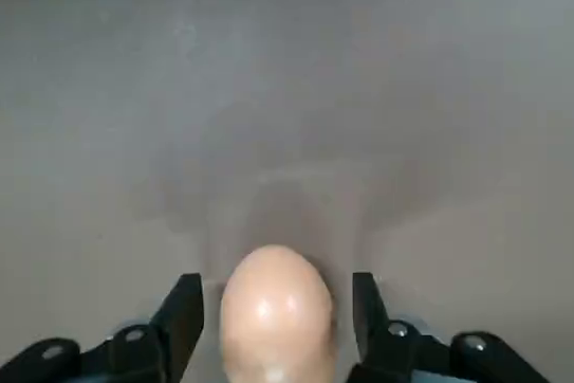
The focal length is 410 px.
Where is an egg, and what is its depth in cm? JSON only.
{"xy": [276, 332], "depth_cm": 12.9}
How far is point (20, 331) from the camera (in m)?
0.168
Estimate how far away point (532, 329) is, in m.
0.168
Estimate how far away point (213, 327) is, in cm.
16.9
